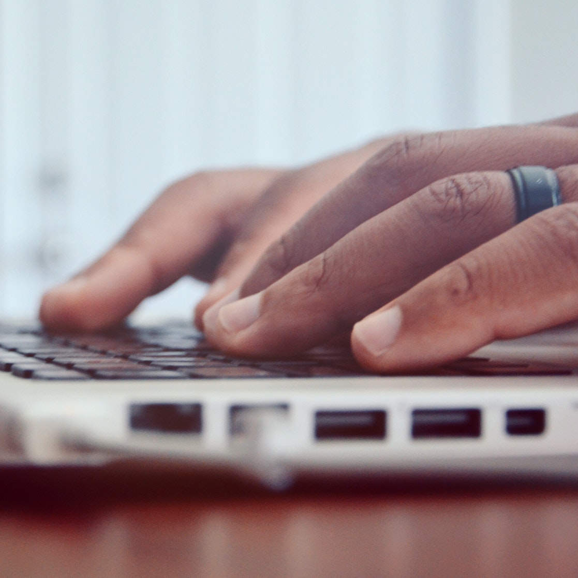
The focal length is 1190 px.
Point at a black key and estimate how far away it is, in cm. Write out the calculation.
Position in the image: (136, 374)
Endpoints: (92, 374), (185, 376)
Apparent span = √((185 − 92)² + (376 − 374)²) = 93 px
Real span ≈ 1.7 cm
Depth = focal length × real span ÷ apparent span = 1190 × 1.7 ÷ 93 = 21.8 cm
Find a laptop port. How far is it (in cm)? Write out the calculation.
Position in the image: (351, 425)
Endpoints: (315, 426), (386, 424)
Apparent span = √((386 − 315)² + (426 − 424)²) = 71 px
Real span ≈ 1.2 cm
Depth = focal length × real span ÷ apparent span = 1190 × 1.2 ÷ 71 = 20.1 cm
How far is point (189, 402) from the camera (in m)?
0.19
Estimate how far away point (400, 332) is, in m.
0.24
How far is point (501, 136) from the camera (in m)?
0.31
